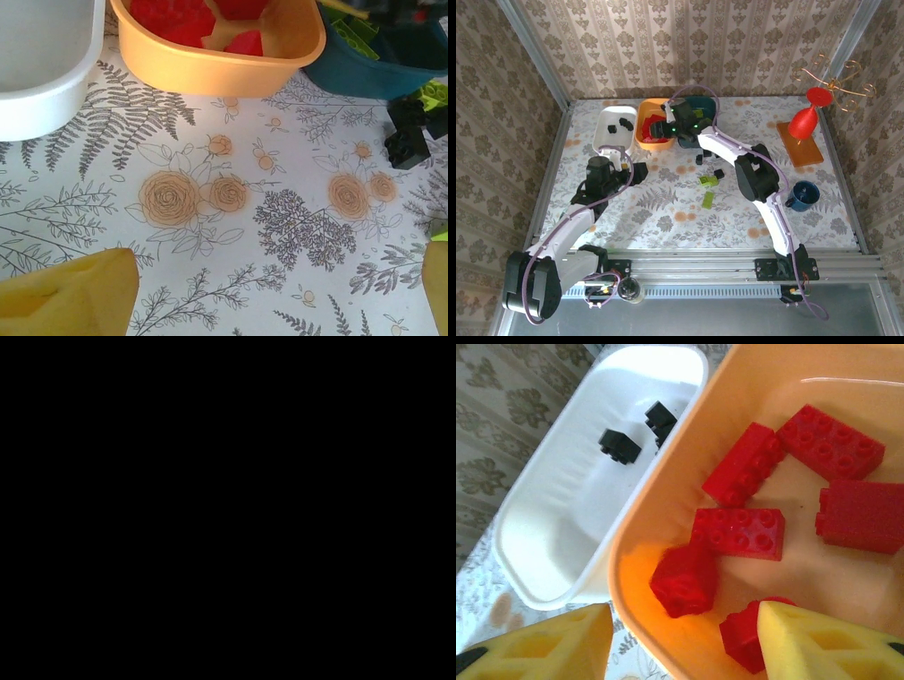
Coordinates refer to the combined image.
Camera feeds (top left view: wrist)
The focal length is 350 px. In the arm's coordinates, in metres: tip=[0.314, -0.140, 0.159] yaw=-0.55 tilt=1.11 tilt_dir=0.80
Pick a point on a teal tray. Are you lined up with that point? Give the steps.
Teal tray: at (377, 72)
Going straight down, the gripper lands at: (180, 324)
Error right in the image ≈ 0.133 m
Error up in the image ≈ 0.195 m
Image right, in the arm's axes = (cos(yaw), sin(yaw)) = (cos(-0.55), sin(-0.55)) = (0.853, -0.523)
Image up, in the arm's axes = (-sin(yaw), cos(yaw)) = (0.523, 0.853)
Move = error right * image right + error up * image up = 0.133 * (0.853, -0.523) + 0.195 * (0.523, 0.853) = (0.215, 0.097) m
New position = tip + move = (0.314, -0.140) + (0.215, 0.097) = (0.529, -0.043) m
Length of the move = sqrt(0.215^2 + 0.097^2) = 0.236 m
Lined up (within 0.02 m)? 0.236 >= 0.02, so no
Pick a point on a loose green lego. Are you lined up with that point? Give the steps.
Loose green lego: at (440, 94)
Going straight down, the gripper lands at: (180, 324)
Error right in the image ≈ 0.257 m
Error up in the image ≈ 0.241 m
Image right, in the arm's axes = (cos(yaw), sin(yaw)) = (cos(-0.55), sin(-0.55)) = (0.853, -0.523)
Image up, in the arm's axes = (-sin(yaw), cos(yaw)) = (0.523, 0.853)
Move = error right * image right + error up * image up = 0.257 * (0.853, -0.523) + 0.241 * (0.523, 0.853) = (0.345, 0.071) m
New position = tip + move = (0.314, -0.140) + (0.345, 0.071) = (0.659, -0.069) m
Length of the move = sqrt(0.345^2 + 0.071^2) = 0.352 m
Lined up (within 0.02 m)? 0.352 >= 0.02, so no
